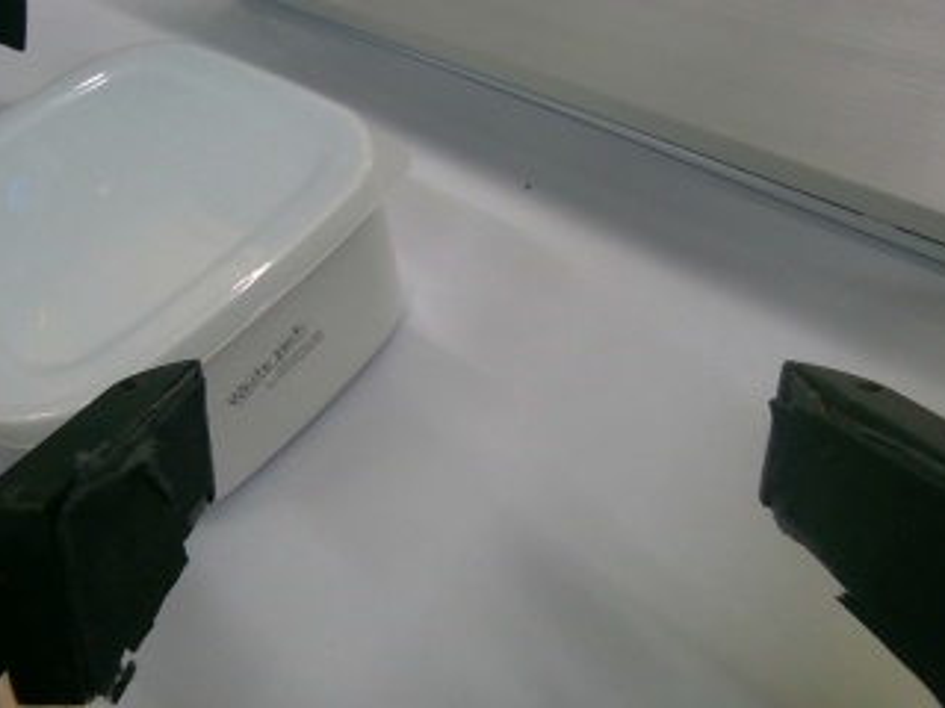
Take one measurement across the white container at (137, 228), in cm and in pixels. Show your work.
Real size ≈ 13.1 cm
Opposite edges: (22, 103), (304, 425)
Size in the image = √((304 − 22)² + (425 − 103)²) = 428 px
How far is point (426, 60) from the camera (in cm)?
28.8
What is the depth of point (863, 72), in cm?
21.9
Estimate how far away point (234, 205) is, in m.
0.156
